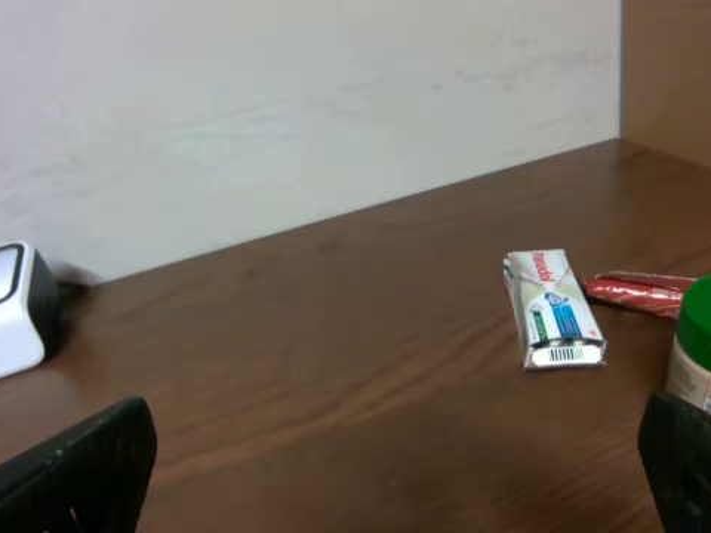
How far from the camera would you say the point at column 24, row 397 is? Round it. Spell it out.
forty-three centimetres
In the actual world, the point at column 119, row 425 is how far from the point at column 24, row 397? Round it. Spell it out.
forty-three centimetres
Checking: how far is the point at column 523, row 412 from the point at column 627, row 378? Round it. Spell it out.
seven centimetres
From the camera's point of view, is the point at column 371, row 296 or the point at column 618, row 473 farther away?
the point at column 371, row 296
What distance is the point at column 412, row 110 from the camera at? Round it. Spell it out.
fifty-nine centimetres
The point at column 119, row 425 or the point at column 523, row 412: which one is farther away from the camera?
the point at column 523, row 412
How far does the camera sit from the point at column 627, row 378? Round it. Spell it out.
thirty centimetres
